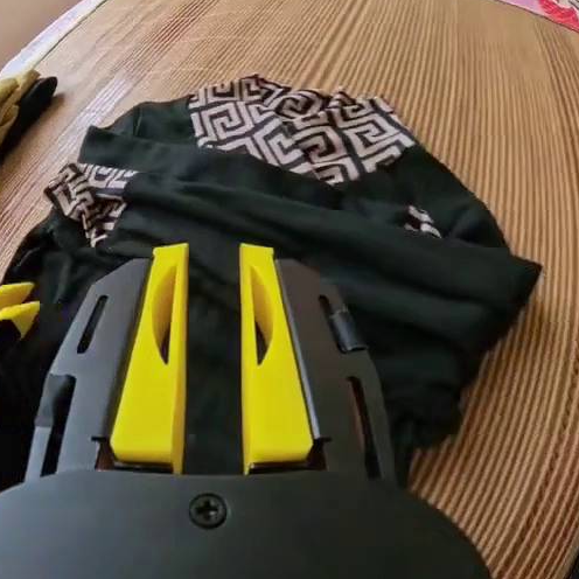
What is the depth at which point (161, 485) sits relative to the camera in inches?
1.87

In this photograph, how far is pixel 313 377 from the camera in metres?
0.079

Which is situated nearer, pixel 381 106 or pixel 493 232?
pixel 493 232

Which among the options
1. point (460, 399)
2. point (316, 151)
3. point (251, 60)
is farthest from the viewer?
point (251, 60)

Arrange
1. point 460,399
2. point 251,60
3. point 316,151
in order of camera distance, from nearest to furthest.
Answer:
point 460,399
point 316,151
point 251,60

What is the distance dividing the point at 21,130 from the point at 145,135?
341 mm

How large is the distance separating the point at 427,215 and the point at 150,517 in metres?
0.304

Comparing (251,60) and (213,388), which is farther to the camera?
(251,60)

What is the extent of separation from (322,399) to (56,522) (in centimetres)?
5.9

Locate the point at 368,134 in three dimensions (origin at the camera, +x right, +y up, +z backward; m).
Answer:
(0.090, 0.160, -0.325)

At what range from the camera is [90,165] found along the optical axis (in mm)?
328

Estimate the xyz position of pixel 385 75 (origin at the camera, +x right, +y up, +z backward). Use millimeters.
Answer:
(142, 275, -376)

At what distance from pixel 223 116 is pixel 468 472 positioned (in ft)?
1.407

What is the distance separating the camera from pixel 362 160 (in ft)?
1.034

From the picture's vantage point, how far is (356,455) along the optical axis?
0.066m

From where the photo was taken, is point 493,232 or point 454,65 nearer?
point 493,232

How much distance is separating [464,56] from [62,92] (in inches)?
28.73

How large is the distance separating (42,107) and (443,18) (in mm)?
769

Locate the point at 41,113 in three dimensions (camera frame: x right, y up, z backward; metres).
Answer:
(-0.473, 0.347, -0.455)

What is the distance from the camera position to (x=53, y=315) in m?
0.269

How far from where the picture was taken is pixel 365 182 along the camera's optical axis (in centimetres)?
30.7

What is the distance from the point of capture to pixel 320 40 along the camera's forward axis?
1.367ft

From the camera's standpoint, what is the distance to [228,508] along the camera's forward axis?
47mm
